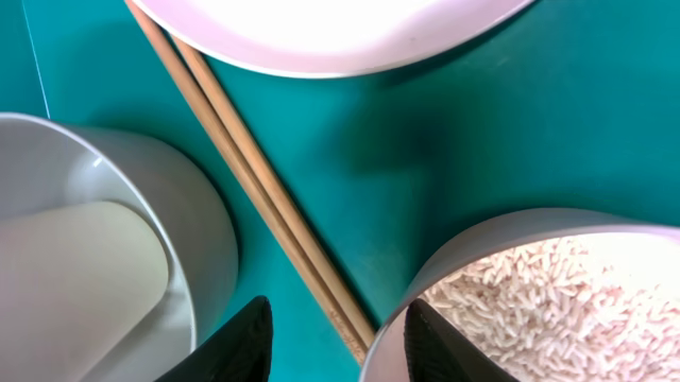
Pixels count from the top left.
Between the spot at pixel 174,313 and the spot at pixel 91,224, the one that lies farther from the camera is the spot at pixel 174,313.
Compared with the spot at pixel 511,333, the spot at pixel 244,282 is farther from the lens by 42 millimetres.
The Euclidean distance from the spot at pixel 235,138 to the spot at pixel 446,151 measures 79 millimetres.
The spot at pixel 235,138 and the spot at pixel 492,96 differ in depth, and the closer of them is the spot at pixel 492,96.
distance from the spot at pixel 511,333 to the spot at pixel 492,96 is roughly 81 millimetres
